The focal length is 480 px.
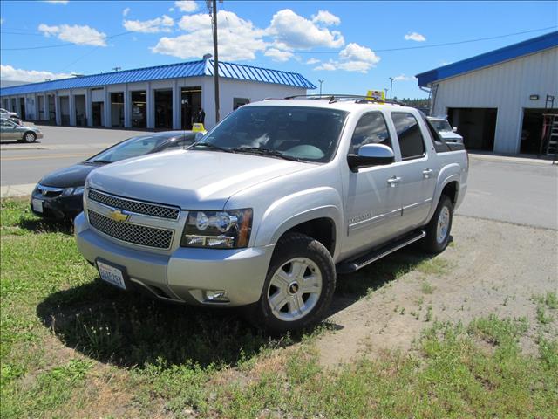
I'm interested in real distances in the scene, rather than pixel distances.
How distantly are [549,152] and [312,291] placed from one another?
2815cm

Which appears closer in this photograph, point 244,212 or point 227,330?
point 244,212

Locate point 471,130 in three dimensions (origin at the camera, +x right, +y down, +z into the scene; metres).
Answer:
(12.60, -5.17, 31.62)

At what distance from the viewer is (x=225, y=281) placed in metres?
3.24

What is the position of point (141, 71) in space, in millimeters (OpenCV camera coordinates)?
(-13034, -13117, 45812)

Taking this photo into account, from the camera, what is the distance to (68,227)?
712cm

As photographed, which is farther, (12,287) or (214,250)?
(12,287)

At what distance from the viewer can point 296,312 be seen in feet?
12.6

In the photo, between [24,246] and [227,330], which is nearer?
[227,330]

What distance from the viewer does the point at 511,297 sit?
497cm

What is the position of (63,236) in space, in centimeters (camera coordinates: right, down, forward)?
(-290, 37, 648)

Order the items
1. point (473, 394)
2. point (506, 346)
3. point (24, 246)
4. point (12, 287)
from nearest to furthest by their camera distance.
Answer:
1. point (473, 394)
2. point (506, 346)
3. point (12, 287)
4. point (24, 246)

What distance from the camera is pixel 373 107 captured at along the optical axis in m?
4.91

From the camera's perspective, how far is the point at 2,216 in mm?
7758

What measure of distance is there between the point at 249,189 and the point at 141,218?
80 centimetres

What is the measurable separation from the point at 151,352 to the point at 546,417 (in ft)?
8.63

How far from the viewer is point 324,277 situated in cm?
392

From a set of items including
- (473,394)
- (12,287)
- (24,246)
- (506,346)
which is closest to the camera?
(473,394)

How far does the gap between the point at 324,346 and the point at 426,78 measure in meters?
29.1

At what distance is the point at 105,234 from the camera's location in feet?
12.4

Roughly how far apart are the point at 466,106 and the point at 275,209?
2819 centimetres

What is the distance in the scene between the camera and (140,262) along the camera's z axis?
3381 mm

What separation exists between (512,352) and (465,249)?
3.28 meters
